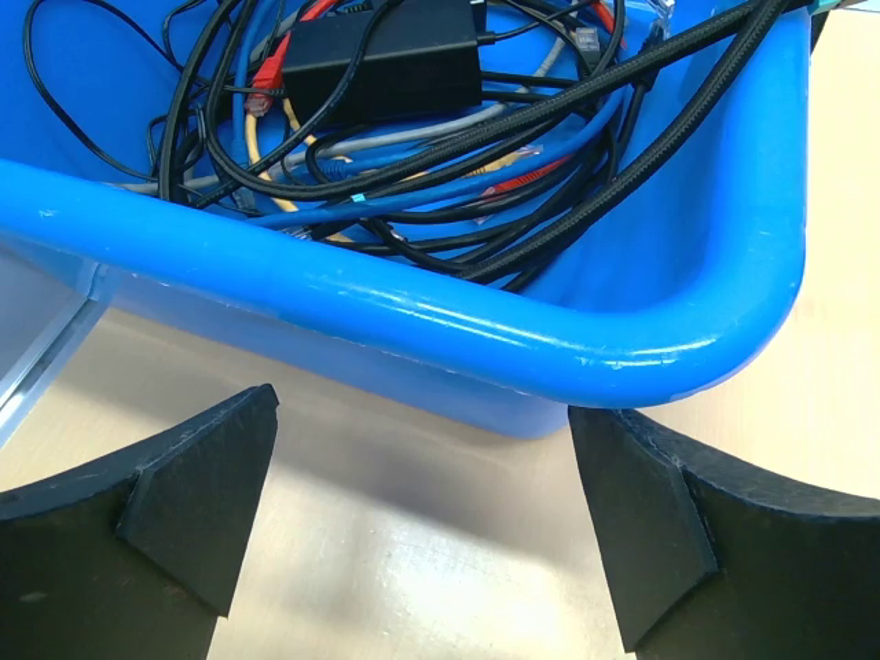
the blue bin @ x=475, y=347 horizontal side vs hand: right
